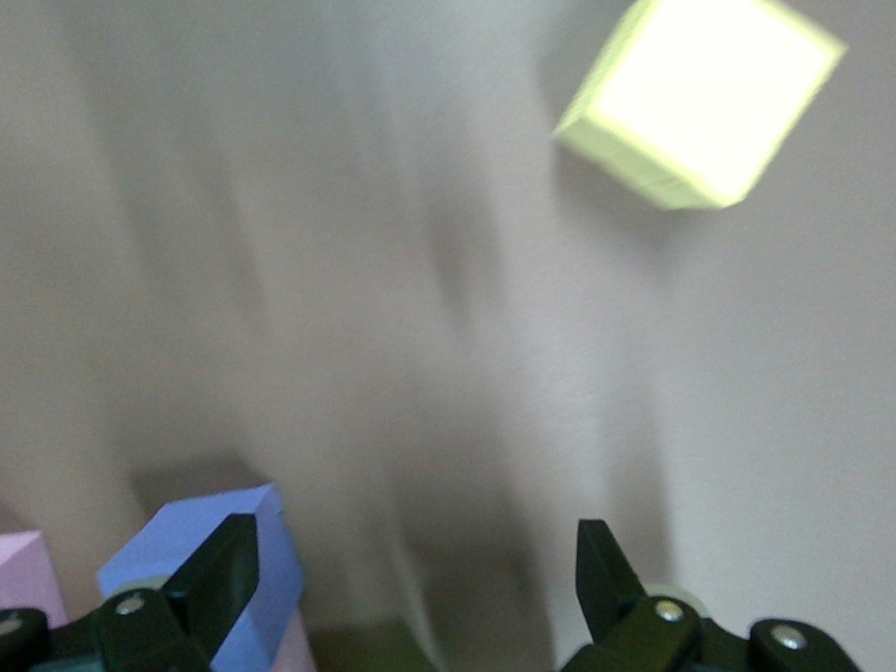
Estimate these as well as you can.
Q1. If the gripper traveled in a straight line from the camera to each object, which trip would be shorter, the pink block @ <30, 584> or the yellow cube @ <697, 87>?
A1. the yellow cube

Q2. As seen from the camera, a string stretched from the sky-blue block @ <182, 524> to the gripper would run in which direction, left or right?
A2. right

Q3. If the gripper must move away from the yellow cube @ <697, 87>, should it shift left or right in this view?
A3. left

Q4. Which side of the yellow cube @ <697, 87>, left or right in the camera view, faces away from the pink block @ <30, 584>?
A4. right

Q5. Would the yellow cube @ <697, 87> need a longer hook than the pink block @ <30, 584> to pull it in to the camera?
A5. no

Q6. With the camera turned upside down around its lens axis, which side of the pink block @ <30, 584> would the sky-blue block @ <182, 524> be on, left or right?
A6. left

